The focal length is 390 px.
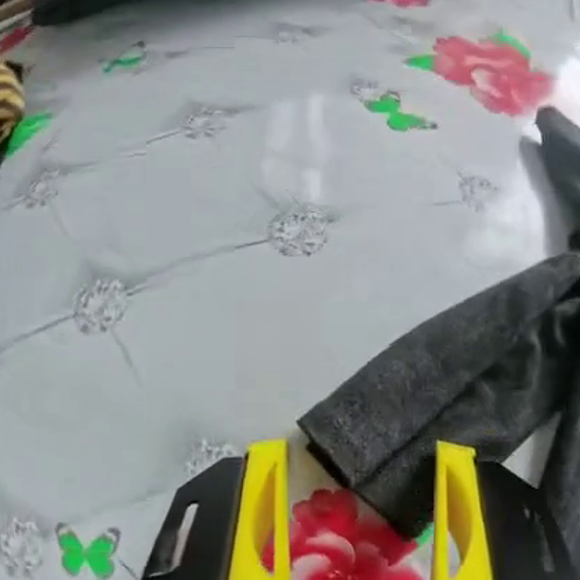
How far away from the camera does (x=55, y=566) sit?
0.15 metres

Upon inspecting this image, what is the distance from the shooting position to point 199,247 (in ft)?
0.73

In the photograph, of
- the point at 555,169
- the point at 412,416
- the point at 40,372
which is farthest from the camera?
the point at 555,169

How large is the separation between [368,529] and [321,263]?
0.14 m

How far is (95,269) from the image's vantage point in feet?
0.73

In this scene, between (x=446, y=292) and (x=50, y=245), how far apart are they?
0.786 ft

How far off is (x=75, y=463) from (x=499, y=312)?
0.729ft

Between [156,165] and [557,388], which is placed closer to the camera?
[557,388]

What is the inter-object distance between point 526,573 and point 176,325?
7.32 inches

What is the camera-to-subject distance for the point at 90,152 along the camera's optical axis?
27.2cm

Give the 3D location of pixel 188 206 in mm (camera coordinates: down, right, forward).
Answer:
(-51, -60, 237)

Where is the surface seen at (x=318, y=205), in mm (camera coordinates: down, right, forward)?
(-49, 15, 231)

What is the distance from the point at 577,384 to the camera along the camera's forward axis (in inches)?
6.34

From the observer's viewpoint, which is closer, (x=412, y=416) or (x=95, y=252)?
(x=412, y=416)

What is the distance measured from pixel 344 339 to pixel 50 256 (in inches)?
7.45

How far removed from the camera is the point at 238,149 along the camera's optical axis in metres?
0.26

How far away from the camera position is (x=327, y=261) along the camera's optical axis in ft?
0.69

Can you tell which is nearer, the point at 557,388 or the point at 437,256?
the point at 557,388

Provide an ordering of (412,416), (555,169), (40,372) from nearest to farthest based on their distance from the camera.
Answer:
(412,416) → (40,372) → (555,169)

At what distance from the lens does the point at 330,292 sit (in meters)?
0.20

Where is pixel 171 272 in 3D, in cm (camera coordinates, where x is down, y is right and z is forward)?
(-1.2, -6.4, 21.6)

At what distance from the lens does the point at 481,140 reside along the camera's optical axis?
0.26 meters
